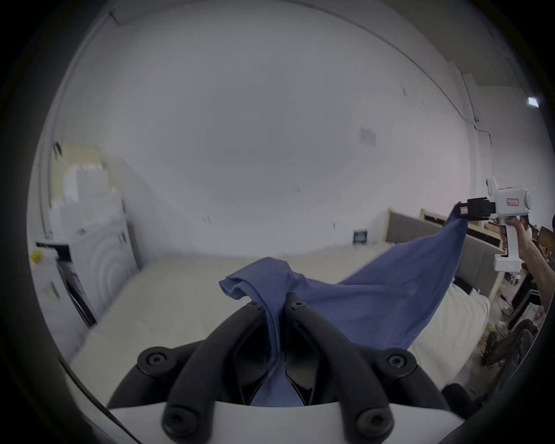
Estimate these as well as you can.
Operator: For this photo, is the point at x=216, y=214 or the point at x=195, y=340 closer to the camera?
Robot: The point at x=195, y=340
Operator: Find which of the point at x=253, y=208 and the point at x=407, y=156 lies farther from the camera.
Robot: The point at x=407, y=156
Operator: The point at x=265, y=89 nearer to the lens than the point at x=371, y=146?
Robot: Yep
Operator: Find the distance between the point at x=306, y=177 and the camera. No need to be exact.
Robot: 1182mm
